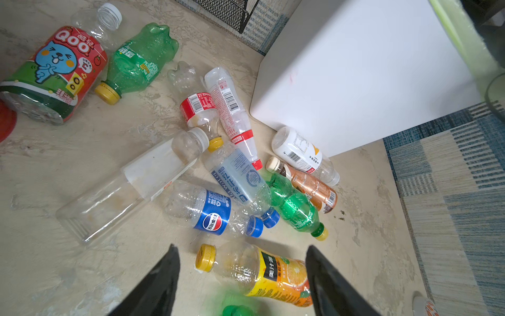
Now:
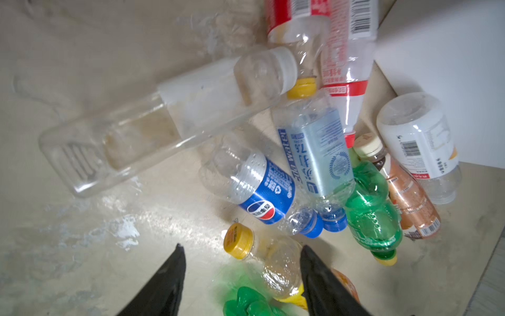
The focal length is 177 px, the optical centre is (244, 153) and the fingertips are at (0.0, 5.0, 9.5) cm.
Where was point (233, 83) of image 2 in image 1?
[173, 155]
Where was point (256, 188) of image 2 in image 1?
[203, 207]
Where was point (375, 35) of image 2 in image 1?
[243, 108]
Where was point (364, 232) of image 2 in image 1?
[294, 218]
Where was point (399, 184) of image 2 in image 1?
[299, 179]
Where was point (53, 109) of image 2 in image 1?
[43, 210]
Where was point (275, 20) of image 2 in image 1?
[187, 116]
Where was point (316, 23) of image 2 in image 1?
[209, 112]
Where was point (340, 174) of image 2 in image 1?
[256, 183]
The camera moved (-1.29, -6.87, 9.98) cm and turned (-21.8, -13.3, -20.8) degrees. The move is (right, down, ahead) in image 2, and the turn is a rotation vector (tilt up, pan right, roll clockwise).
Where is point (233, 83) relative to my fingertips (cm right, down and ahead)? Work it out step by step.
Match in image 1: (173, 155)
Lens distortion: small, but non-square pixels can throw off triangulation
Depth ~ 14.1 cm
Right of the camera ~ -0.9 cm
Down from the camera ~ -5.2 cm
Offset = (right, down, depth) - fingertips = (-0.9, -5.2, 14.1) - (0.0, 5.0, 9.5) = (-0.9, -10.2, 4.6) cm
If I closed now, would that point be between the fingertips? no
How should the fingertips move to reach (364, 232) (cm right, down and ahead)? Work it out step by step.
Match in image 1: (294, 218)
Lens distortion: small
With the camera's turn undone = (294, 218) rotated by (21.8, 13.3, 20.8) degrees = (320, 172)
Shift in y = 172 - 232 = -60 px
Pixels from centre = 172 - 153 = 19 px
Depth = (focal length * move down - pixels from centre * move ahead) / shift = (177 * (-6.87) - 19 * 9.98) / (-60) = (-1215.99 - 189.62) / (-60) = -1405.61 / (-60) = 23.4 cm
Right of the camera ~ 16.0 cm
Down from the camera ~ 9.8 cm
Offset = (right, down, depth) - fingertips = (16.0, 9.8, 23.4) - (0.0, 5.0, 9.5) = (16.0, 4.8, 13.9) cm
If I closed now, would that point be between the fingertips? no
